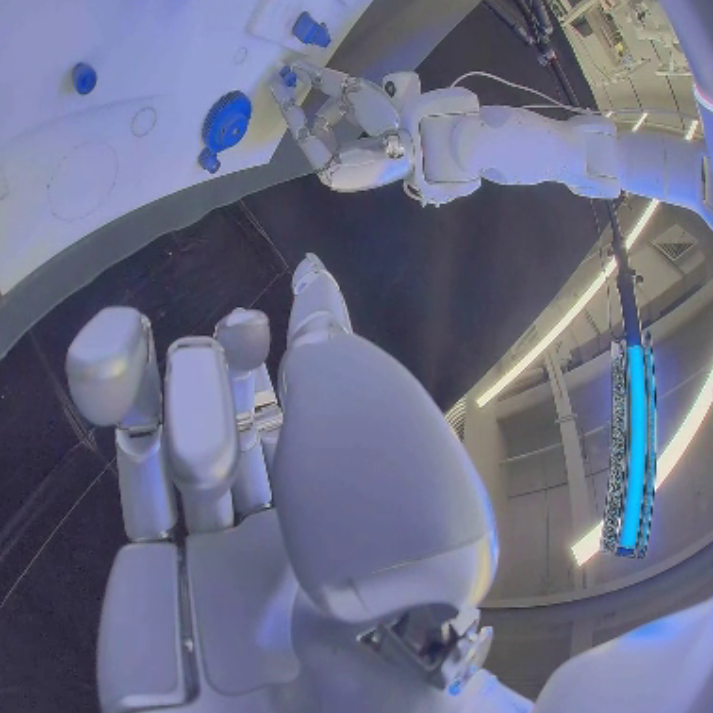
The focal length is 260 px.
**Question:** Guess how far the point at (106, 183) is from the lens.
**Answer:** Approximately 4.9 inches.

**Question:** The disc at (223, 121) — depth?
**Answer:** That's 7.4 inches.

**Question:** Please report the distance between the lens and the point at (119, 204).
**Answer:** Close to 6.1 inches.

**Question:** Compute the depth of the point at (540, 376) in camera coordinates.
**Answer:** 100.9 inches, roughly.

**Question:** Between the disc at (223, 121) and the point at (106, 183), how far is it?
**Answer:** About 4.9 inches apart.

